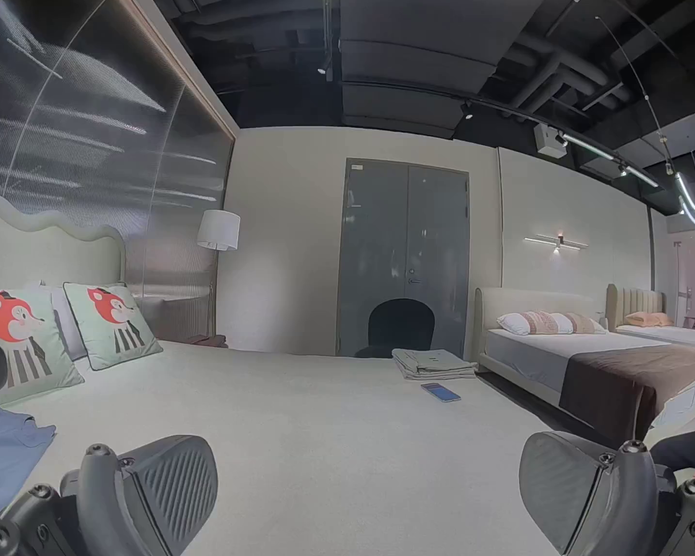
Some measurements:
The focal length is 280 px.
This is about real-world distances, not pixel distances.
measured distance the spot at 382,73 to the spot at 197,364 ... 2.627 metres.
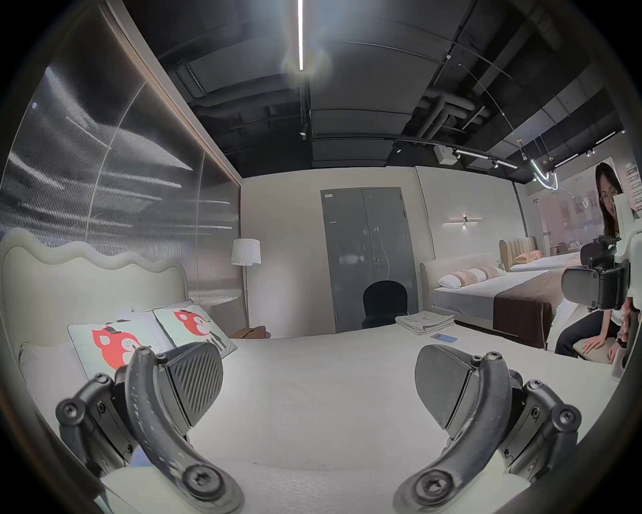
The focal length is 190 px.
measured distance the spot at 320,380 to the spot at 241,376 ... 0.357 metres.
